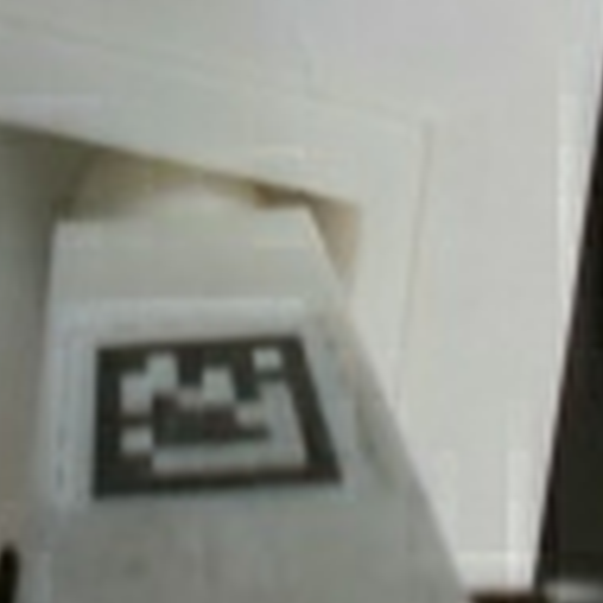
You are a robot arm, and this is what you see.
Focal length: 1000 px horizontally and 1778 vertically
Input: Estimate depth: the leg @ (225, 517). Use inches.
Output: 3.0 in from the camera.
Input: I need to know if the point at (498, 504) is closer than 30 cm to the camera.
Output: yes
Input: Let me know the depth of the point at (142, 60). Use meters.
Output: 0.114 m from the camera.
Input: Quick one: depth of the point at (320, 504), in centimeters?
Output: I'd say 7.7 cm.
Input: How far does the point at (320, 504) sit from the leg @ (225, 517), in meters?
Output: It comes to 0.007 m.
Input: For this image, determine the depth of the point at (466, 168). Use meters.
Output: Maybe 0.123 m.
